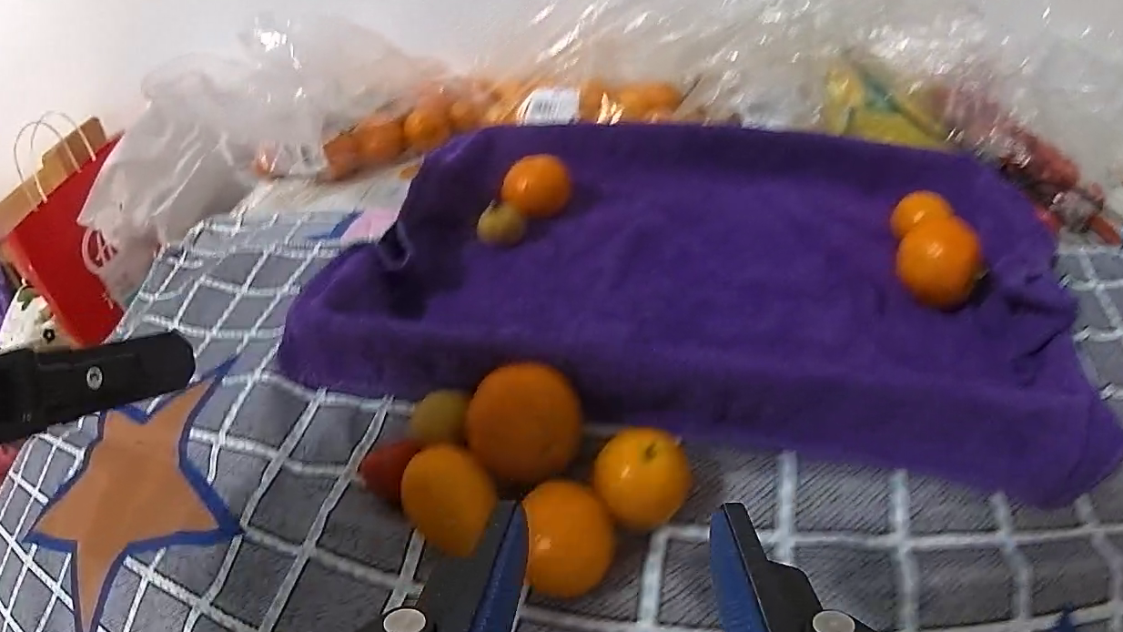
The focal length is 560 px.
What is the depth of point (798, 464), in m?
0.19
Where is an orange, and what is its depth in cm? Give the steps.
Position in the image: (568, 536)
Endpoints: (567, 479), (576, 598)
Apparent size = sqrt((576 - 567)^2 + (598 - 479)^2) = 119 px
Physical size: about 3.7 cm
Distance = focal length * physical size / apparent size = 560 * 3.7 / 119 = 17.4 cm
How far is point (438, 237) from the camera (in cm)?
29.6
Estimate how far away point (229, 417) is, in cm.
22.7
